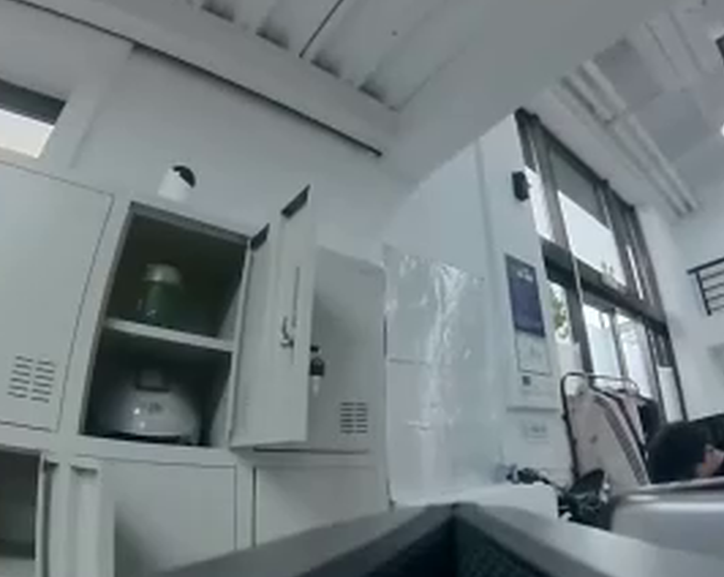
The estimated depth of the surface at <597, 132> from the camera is 167 inches.
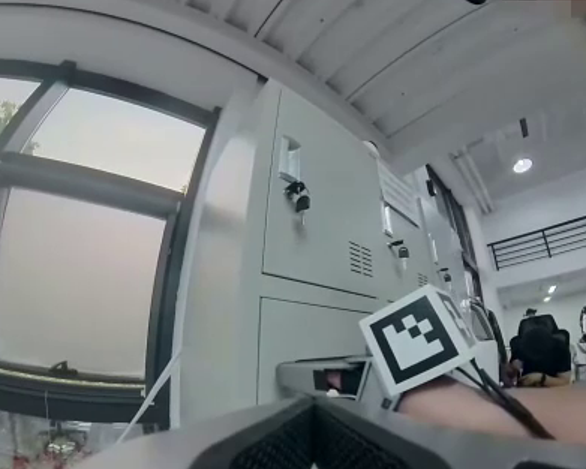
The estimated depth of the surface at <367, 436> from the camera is 2 inches.
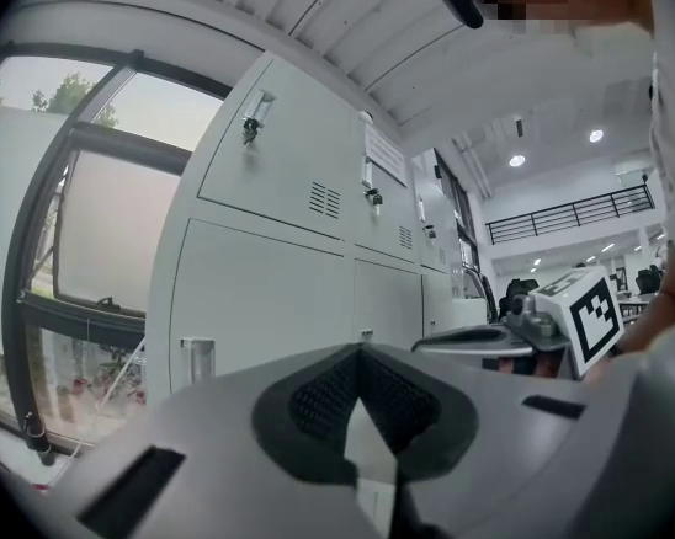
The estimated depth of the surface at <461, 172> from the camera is 167 inches.
